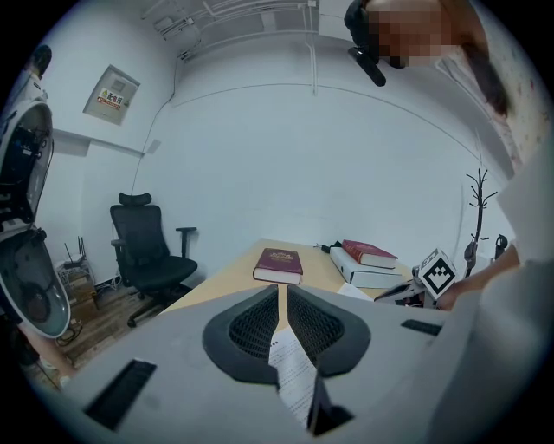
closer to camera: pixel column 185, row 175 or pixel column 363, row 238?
pixel column 363, row 238
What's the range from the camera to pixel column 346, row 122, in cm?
about 81.6cm
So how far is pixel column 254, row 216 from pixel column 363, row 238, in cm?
about 84.3cm
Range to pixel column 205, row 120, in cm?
about 95.8cm
